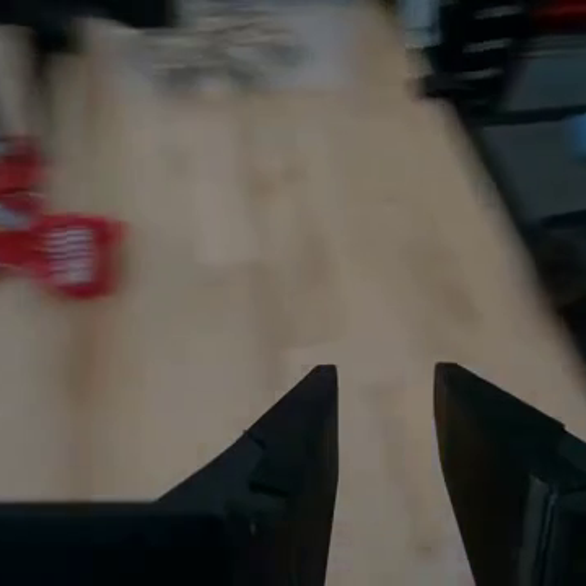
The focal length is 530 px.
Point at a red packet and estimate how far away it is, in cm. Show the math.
Position in the image: (75, 238)
Edge pixels: (37, 252), (116, 260)
Apparent size = √((116 - 37)² + (260 - 252)²) = 79 px
True size ≈ 5.3 cm
Distance = focal length · true size / apparent size = 530 · 5.3 / 79 = 35.6 cm
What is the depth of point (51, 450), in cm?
30.9
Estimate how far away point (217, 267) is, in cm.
38.9
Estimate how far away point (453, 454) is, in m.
0.092
